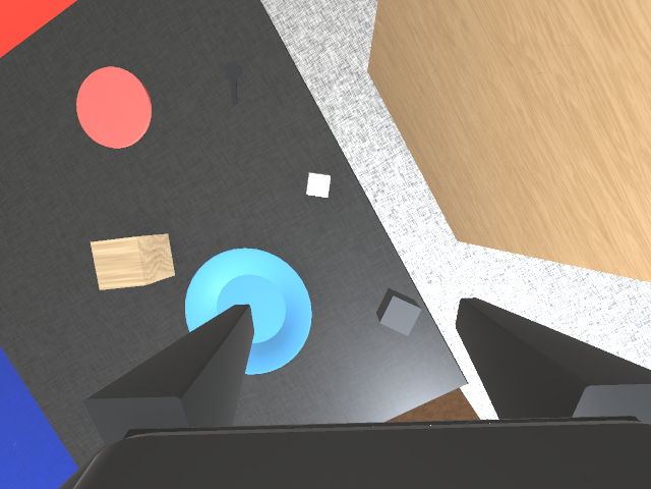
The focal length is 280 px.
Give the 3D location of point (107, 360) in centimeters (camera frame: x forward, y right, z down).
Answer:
(41.5, -32.7, 17.3)

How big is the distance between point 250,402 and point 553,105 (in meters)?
0.610

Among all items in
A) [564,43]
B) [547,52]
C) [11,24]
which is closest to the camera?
[564,43]

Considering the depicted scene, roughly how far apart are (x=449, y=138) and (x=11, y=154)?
0.847 m

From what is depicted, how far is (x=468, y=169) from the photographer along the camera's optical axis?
0.709m

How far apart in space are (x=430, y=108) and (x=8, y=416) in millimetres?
1093

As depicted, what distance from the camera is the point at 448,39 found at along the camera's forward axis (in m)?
0.527

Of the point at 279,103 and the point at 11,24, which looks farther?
the point at 11,24

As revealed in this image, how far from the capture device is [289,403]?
40.1 cm

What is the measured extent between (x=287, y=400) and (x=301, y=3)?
1284 mm

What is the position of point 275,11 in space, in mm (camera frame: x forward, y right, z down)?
(1037, -189, -872)

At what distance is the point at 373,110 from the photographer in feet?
3.432

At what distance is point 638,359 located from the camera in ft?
3.498

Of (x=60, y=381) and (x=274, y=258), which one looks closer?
(x=274, y=258)

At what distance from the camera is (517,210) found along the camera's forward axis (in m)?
0.602

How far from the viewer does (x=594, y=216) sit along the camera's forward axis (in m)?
0.424

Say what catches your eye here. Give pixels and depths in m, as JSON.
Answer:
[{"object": "coaster", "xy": [114, 107], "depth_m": 0.372}, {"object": "plate", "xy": [265, 297], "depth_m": 0.383}, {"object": "block", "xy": [318, 184], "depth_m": 0.341}]

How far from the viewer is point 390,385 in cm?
38.7
